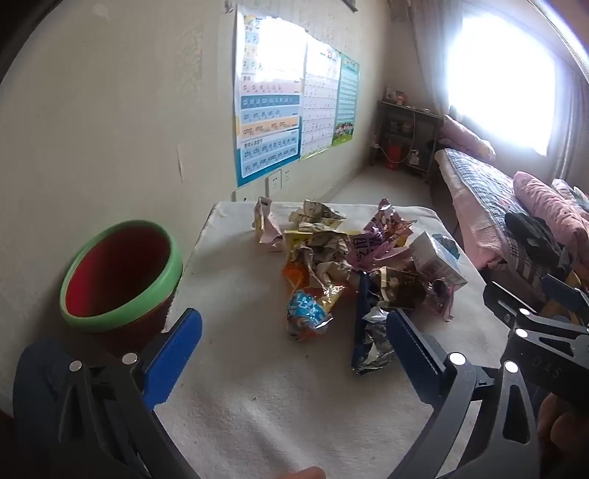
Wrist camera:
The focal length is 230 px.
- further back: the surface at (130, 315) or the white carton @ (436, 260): the white carton @ (436, 260)
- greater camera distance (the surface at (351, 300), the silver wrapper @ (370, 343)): the surface at (351, 300)
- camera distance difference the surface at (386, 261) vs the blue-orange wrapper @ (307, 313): 90 millimetres
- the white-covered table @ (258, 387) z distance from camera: 197 millimetres
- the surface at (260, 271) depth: 329 millimetres
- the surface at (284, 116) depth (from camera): 733 millimetres
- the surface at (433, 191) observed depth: 1695 millimetres
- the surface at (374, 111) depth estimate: 1813 millimetres
